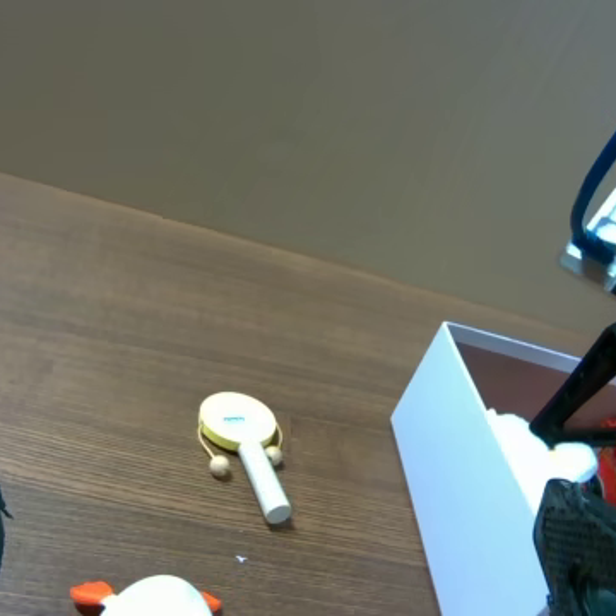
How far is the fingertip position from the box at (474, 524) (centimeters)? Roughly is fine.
Looks like 22 cm.
